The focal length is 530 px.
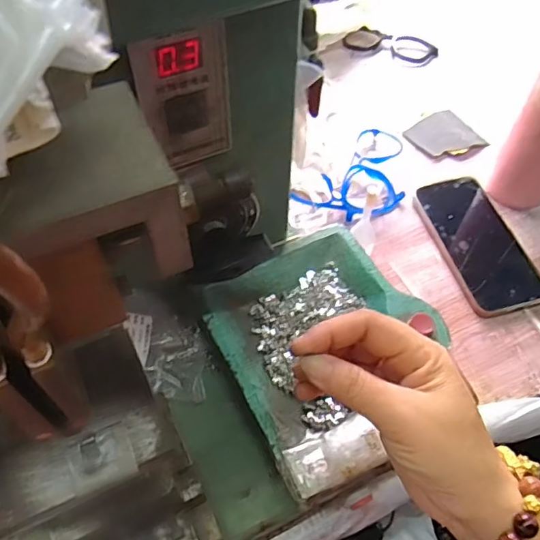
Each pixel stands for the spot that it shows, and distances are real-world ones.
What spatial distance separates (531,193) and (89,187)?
0.52 meters

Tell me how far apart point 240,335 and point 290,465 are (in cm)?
10.6

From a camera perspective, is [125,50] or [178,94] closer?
[125,50]

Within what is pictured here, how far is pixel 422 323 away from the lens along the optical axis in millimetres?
392

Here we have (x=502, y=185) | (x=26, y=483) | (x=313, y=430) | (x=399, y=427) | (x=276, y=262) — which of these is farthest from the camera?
(x=502, y=185)

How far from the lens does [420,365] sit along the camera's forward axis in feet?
0.94

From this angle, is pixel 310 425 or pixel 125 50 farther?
pixel 310 425

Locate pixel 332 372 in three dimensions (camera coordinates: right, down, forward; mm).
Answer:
(34, 55, 283)

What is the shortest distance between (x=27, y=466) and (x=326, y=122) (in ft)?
1.66

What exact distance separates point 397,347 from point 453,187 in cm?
33.7

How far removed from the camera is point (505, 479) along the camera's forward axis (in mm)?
269

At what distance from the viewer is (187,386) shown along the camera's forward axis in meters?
0.41

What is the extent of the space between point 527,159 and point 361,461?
1.167ft

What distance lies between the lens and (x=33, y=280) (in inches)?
4.40

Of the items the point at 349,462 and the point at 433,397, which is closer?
the point at 433,397

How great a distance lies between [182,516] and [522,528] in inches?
7.72

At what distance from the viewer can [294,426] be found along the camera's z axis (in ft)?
1.21

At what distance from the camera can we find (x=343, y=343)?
288 millimetres

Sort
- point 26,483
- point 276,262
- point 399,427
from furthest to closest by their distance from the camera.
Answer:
point 276,262, point 399,427, point 26,483

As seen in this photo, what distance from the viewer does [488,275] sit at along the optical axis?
0.51 m

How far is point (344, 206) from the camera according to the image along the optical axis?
550 mm

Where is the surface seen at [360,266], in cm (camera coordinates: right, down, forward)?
(7.6, -0.3, 44.2)

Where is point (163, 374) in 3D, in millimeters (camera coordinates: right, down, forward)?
(-82, 81, 408)
